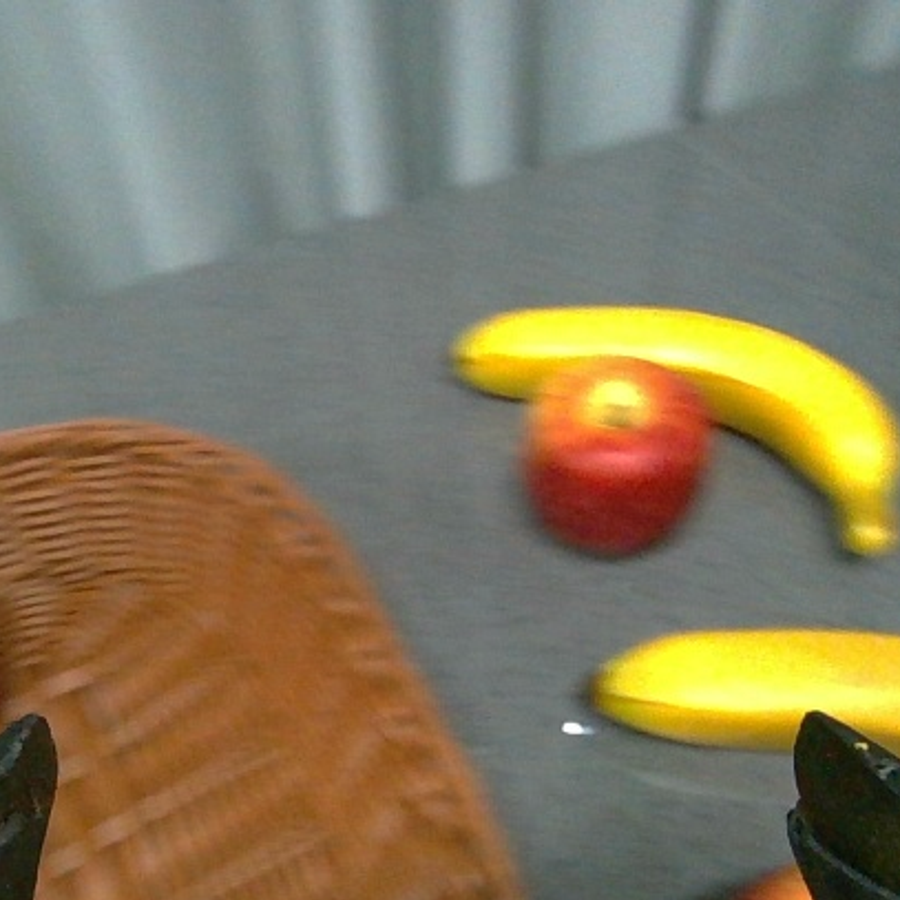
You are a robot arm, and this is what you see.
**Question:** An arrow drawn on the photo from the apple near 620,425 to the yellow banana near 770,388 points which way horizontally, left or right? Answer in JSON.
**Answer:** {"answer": "right"}

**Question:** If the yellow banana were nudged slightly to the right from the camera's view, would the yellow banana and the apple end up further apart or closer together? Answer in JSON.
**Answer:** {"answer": "further apart"}

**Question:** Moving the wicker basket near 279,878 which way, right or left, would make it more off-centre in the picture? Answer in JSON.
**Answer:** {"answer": "left"}

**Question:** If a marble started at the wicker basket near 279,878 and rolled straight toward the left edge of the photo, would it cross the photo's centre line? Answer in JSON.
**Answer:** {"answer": "no"}

